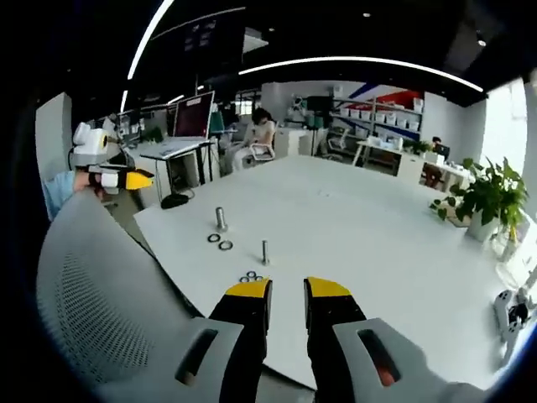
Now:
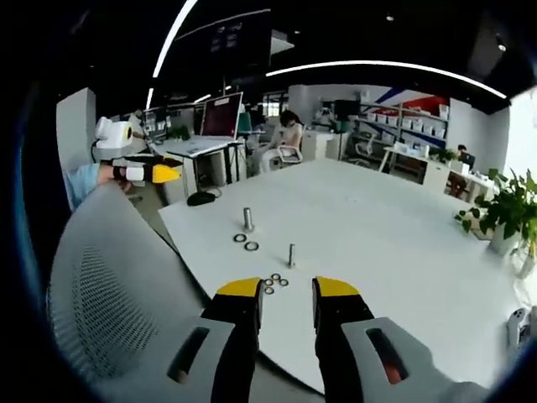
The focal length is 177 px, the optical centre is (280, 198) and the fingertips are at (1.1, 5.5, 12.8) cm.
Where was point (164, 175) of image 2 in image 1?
[137, 181]
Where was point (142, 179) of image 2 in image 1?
[116, 185]
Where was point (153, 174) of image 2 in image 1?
[127, 180]
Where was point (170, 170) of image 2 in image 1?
[143, 177]
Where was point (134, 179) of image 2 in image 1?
[109, 185]
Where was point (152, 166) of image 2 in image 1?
[126, 173]
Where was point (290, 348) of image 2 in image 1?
[281, 348]
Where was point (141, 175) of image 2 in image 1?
[115, 181]
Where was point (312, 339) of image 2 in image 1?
[304, 339]
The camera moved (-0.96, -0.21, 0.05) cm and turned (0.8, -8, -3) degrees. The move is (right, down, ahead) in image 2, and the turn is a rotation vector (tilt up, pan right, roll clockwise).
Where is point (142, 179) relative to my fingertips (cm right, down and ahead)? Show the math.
In image 1: (116, 185)
Lens distortion: too large to triangulate
Depth by eye ≈ 21.3 cm
Right of the camera ≈ -21.9 cm
Down from the camera ≈ -3.1 cm
From the fingertips = (right, down, depth) - fingertips = (-21.9, -3.1, 21.3) - (1.1, 5.5, 12.8) = (-23.0, -8.6, 8.5) cm
Would closing now pinch that exact spot? no
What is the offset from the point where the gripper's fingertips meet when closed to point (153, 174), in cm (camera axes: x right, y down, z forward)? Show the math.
In image 1: (127, 180)
Lens distortion: too large to triangulate
Depth by eye ≈ 22.5 cm
Right of the camera ≈ -20.2 cm
Down from the camera ≈ -3.9 cm
From the fingertips = (right, down, depth) - fingertips = (-20.2, -3.9, 22.5) - (1.1, 5.5, 12.8) = (-21.3, -9.4, 9.7) cm
Would closing now pinch that exact spot? no
